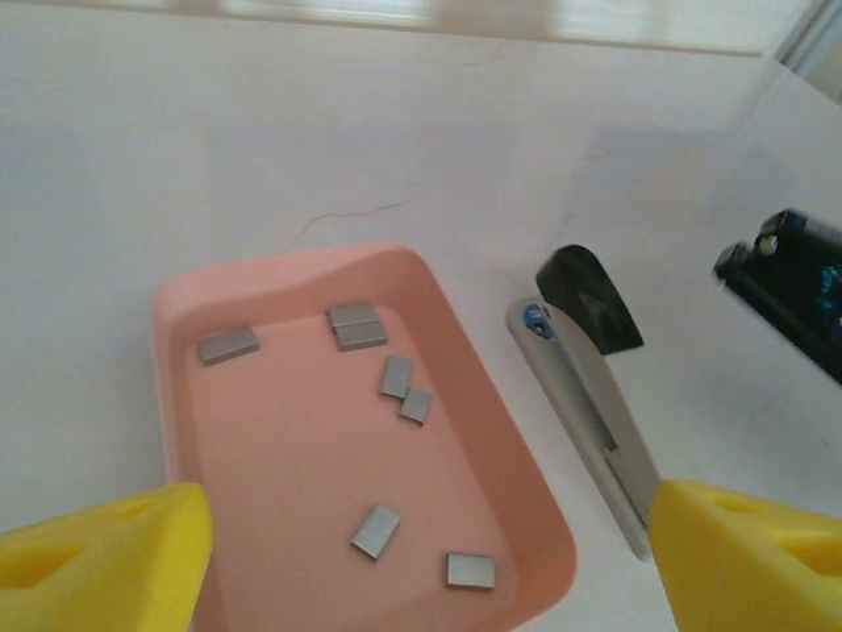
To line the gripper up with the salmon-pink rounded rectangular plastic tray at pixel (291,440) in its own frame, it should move 62 mm left and 81 mm down.
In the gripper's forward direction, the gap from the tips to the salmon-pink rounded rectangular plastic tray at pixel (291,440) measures 117 mm.
